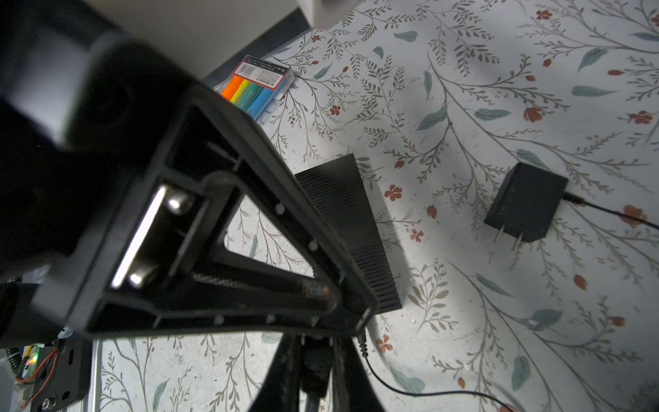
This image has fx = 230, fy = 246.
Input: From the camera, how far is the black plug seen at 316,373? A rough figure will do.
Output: ~8 centimetres
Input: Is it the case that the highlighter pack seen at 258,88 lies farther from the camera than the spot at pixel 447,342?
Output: yes
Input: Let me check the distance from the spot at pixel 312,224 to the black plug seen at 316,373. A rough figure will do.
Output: ~5 centimetres
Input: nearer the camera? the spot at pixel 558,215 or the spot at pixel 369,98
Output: the spot at pixel 558,215
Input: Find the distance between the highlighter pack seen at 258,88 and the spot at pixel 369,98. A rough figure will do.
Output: ~16 centimetres
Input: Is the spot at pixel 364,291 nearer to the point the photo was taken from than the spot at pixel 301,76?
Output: yes
